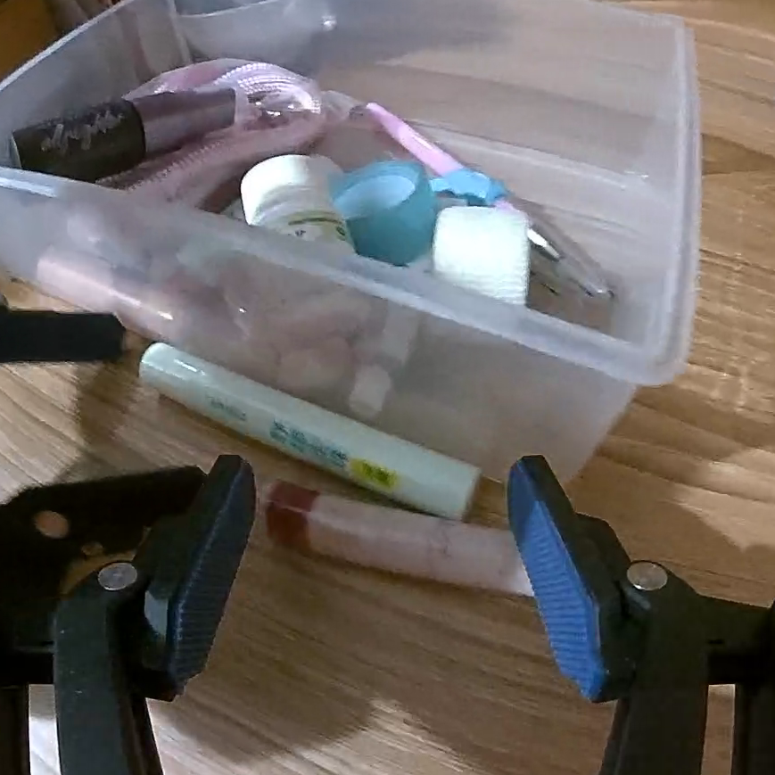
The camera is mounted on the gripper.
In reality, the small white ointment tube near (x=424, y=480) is 0.015 m wide.
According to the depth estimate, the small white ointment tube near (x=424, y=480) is 0.132 m from the camera.
